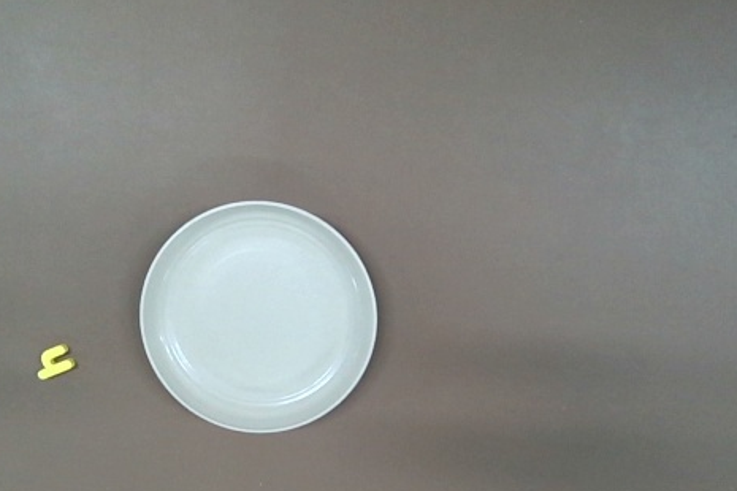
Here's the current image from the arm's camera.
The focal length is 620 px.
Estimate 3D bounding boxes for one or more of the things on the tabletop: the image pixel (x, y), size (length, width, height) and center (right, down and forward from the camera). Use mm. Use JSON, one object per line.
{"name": "white plate", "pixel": [255, 315], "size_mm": [194, 194, 21], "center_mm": [-93, 63, 519]}

